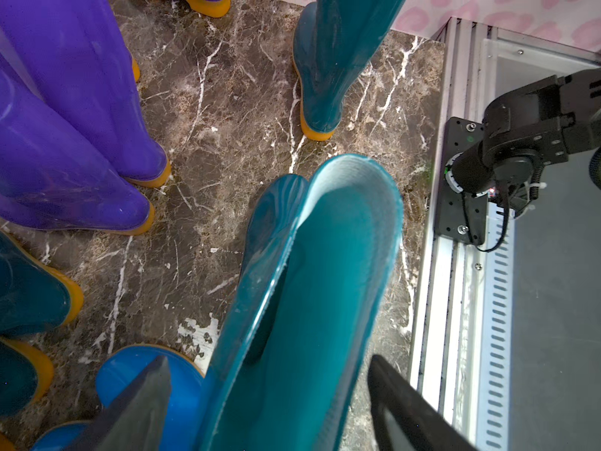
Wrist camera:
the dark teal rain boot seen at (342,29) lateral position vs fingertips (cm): right by 7.5
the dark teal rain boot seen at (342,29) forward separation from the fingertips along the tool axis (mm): 246
